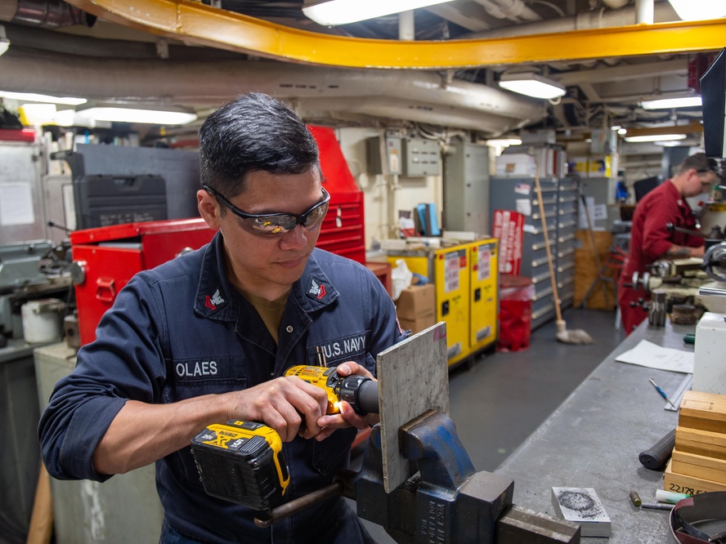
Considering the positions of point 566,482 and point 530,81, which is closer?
point 566,482

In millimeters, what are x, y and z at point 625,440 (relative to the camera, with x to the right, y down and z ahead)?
(714, 460, 1478)

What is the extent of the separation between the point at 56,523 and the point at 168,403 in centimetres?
194

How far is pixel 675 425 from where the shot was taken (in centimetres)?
155

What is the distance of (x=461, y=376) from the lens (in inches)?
174

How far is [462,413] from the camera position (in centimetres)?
368

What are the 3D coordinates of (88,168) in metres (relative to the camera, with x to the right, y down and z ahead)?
(-1.18, -0.45, 2.37)

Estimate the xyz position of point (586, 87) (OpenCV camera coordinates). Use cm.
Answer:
(223, -184, 542)

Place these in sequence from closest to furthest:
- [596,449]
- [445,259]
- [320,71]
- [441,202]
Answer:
[596,449] < [320,71] < [445,259] < [441,202]

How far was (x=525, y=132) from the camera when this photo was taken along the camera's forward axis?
6.25 m

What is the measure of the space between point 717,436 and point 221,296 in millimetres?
1081

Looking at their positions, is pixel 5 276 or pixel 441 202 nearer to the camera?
pixel 5 276

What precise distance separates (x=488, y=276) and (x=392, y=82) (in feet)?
6.84

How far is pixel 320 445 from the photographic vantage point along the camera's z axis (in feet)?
3.82

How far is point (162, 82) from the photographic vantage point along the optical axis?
278 cm

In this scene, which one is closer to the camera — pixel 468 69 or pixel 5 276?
pixel 5 276

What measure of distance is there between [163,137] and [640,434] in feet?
14.1

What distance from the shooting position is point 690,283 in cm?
275

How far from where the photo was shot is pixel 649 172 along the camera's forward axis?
391 inches

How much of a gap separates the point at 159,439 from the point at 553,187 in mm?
5691

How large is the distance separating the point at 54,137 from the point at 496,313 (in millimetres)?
3729

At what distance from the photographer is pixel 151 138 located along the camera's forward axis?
5020 millimetres

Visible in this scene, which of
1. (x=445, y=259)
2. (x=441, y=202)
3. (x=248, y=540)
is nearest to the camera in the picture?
(x=248, y=540)
